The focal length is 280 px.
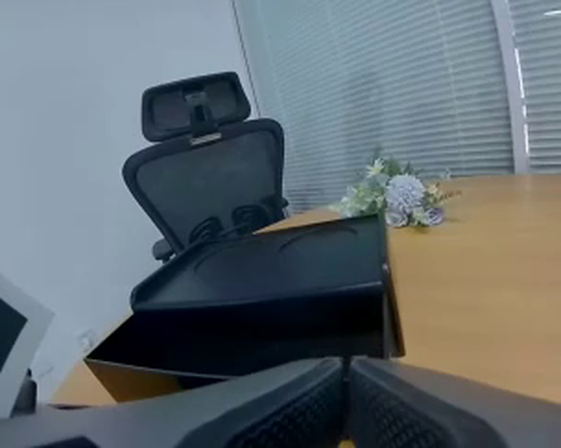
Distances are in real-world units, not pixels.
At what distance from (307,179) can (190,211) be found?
522 millimetres

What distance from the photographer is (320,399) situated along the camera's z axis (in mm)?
88

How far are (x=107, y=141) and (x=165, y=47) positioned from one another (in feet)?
1.636

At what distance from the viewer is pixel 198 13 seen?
1.174 metres

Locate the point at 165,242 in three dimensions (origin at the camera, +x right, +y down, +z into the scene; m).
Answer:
(-0.480, 0.075, 1.161)

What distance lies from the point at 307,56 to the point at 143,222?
38.80 inches

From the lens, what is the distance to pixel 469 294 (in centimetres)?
20.7

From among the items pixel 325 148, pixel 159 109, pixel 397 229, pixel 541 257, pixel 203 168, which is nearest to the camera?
pixel 541 257

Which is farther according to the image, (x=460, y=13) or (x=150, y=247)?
(x=150, y=247)

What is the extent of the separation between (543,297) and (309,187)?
1.076 metres

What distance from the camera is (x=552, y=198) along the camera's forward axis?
0.322m

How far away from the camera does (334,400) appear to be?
0.310ft

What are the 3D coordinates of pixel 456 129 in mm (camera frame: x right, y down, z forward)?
(466, -261, 632)

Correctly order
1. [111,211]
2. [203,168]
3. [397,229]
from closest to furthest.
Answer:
1. [397,229]
2. [203,168]
3. [111,211]

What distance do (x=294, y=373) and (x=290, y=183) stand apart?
1238 millimetres

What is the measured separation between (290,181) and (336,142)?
36.0cm

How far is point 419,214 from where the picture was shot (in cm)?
36.1

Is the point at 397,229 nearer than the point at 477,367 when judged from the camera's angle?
No

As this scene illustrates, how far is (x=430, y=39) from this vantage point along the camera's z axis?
1.946ft

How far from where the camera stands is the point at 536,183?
1.335ft

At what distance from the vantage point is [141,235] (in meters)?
1.256

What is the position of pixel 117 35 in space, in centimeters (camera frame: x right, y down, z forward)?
(-78.4, -84.0, 110.2)

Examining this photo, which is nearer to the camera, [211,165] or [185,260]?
[185,260]
